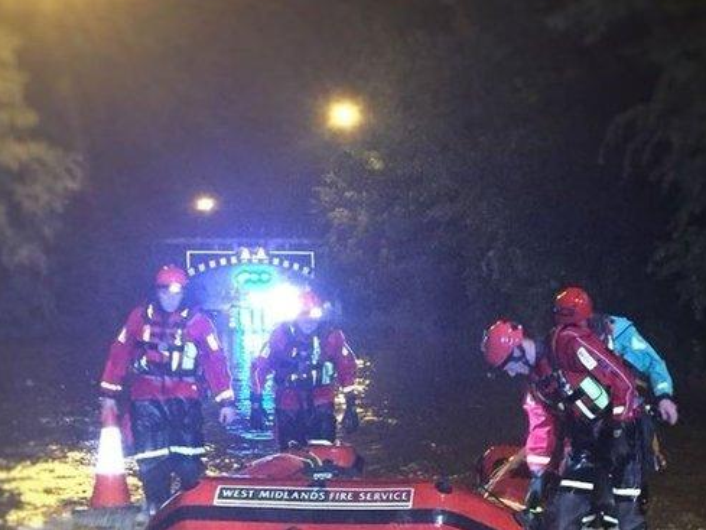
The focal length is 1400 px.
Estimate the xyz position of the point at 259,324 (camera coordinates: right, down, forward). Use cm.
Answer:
(-154, 98, 2333)

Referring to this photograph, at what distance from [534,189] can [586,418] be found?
9767 millimetres

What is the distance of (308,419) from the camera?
10.6 m

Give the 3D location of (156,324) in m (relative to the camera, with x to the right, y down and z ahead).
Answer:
(-1.29, 0.39, 9.36)

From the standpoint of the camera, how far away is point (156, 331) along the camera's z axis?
30.7 ft

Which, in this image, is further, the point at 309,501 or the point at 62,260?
the point at 62,260

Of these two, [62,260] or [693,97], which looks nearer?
[693,97]

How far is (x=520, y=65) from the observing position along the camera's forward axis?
1241cm

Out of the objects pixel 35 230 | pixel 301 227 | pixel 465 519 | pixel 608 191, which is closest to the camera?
pixel 465 519

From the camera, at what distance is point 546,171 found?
1593 cm

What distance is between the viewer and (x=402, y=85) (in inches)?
893

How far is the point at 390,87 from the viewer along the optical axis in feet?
78.2

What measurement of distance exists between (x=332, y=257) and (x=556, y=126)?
65.4ft

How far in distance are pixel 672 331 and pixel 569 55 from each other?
19.2 feet

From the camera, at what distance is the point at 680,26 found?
7.56 m

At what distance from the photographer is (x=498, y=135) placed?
17.0 metres

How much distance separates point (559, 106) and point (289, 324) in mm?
3483

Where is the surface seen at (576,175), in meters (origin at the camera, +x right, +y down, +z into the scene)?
(2.38, -0.95, 14.75)

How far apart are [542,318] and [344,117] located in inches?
349

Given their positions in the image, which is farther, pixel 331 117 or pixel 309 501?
pixel 331 117

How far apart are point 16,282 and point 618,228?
29.9 ft

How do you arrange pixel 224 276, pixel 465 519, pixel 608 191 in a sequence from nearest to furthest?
1. pixel 465 519
2. pixel 608 191
3. pixel 224 276

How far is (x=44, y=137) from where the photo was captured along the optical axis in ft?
75.4
